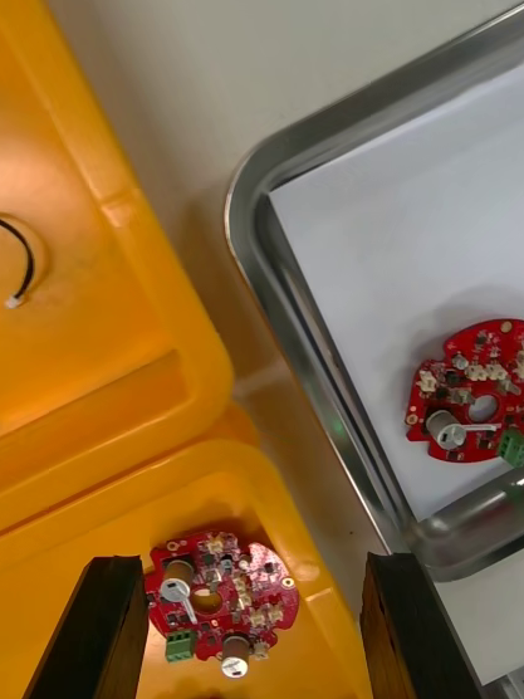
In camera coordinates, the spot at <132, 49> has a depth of 218 mm.
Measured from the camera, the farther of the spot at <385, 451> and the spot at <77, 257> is the spot at <385, 451>.
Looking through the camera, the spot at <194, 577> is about 282 mm away.
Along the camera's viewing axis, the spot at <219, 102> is 228 mm out.
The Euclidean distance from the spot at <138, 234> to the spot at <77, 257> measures 77 mm.
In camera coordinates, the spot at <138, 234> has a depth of 176 mm.
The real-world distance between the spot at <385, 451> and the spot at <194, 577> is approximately 130 mm.
